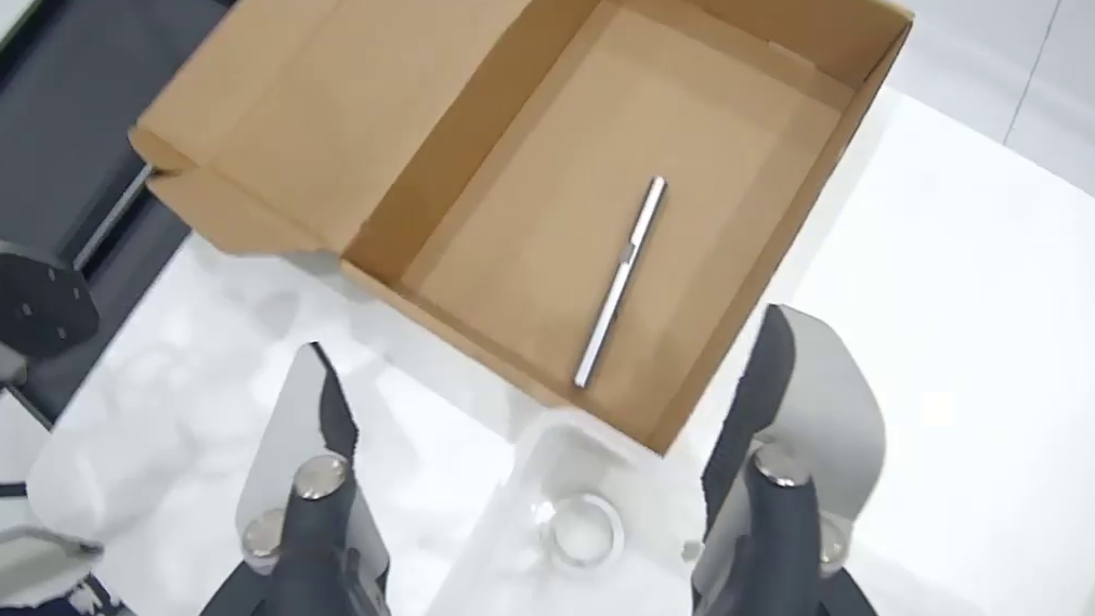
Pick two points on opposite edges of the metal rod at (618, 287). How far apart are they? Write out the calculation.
Actual size ≈ 15.2 cm
Opposite edges: (579, 388), (662, 178)
Size in pixels = sqrt((662 - 579)^2 + (388 - 178)^2) = 226 px
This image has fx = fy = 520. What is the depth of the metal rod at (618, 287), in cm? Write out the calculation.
Depth = focal length * actual size / size in pixels = 520 * 15.2 / 226 = 35.0 cm
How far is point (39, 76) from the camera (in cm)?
63.8
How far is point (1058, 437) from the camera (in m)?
0.316
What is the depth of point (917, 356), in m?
0.335
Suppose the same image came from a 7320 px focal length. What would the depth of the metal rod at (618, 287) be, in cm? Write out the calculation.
Depth = focal length * actual size / size in pixels = 7320 * 15.2 / 226 = 492.3 cm
